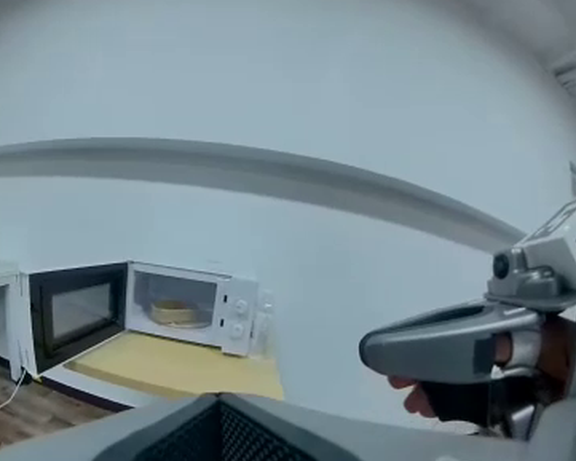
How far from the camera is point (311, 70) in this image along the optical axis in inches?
39.88

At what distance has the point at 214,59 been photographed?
947 mm

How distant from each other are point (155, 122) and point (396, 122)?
102.0cm

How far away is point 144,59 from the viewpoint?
895 mm

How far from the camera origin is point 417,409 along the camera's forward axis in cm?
15.2

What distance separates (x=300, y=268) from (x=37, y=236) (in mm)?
1447

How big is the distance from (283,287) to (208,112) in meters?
0.82

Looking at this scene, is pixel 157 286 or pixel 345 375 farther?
pixel 345 375

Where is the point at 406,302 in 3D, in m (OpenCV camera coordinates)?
(0.609, 0.335, 1.201)

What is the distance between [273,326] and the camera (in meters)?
1.08

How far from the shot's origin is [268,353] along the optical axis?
2.473ft

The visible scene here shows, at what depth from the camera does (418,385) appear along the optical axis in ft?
0.52

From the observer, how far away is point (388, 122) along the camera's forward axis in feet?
3.50

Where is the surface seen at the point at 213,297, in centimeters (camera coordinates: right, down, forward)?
(-28.9, 26.4, 89.4)

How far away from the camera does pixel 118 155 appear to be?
992 millimetres

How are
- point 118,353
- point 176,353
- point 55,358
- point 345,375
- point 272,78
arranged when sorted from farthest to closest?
point 345,375
point 272,78
point 176,353
point 118,353
point 55,358

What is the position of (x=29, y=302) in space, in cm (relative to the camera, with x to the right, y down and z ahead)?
(-48.1, 11.8, 27.0)

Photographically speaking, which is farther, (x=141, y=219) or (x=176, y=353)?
(x=141, y=219)

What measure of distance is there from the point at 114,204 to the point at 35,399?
127.9 cm

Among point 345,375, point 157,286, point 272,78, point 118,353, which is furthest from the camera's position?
point 345,375

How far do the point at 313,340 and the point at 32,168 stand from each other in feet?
5.99

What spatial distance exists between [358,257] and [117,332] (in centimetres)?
104.9
